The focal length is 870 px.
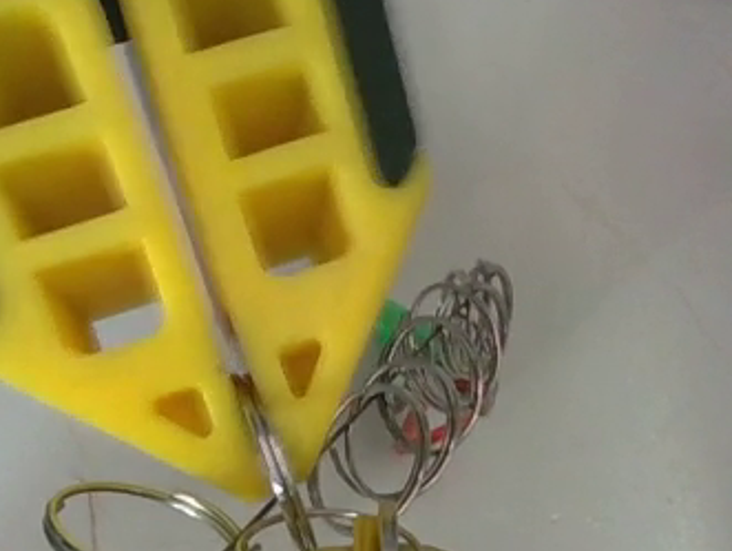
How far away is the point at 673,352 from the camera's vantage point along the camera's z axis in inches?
10.68

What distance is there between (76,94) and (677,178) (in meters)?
0.25

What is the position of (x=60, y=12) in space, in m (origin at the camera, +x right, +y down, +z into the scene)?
(-0.030, -0.026, 0.084)

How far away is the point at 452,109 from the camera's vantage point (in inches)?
11.91

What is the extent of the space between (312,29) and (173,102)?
0.02 metres

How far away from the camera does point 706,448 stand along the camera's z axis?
0.26 meters

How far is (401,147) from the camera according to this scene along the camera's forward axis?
3.75 inches

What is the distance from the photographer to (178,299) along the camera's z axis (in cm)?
9.0

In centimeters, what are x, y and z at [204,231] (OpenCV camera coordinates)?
(-1.7, -0.5, 9.0)

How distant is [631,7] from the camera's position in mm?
337

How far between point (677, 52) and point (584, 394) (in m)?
0.15

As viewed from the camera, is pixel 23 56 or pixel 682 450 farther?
pixel 682 450

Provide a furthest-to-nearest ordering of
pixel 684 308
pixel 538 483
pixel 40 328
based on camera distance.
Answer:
pixel 684 308, pixel 538 483, pixel 40 328

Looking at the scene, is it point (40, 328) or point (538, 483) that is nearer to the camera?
point (40, 328)

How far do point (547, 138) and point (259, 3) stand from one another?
8.78 inches

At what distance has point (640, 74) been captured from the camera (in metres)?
0.32

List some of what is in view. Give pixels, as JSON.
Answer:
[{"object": "keyring", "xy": [304, 534]}]

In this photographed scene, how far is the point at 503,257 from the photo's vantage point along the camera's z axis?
278mm
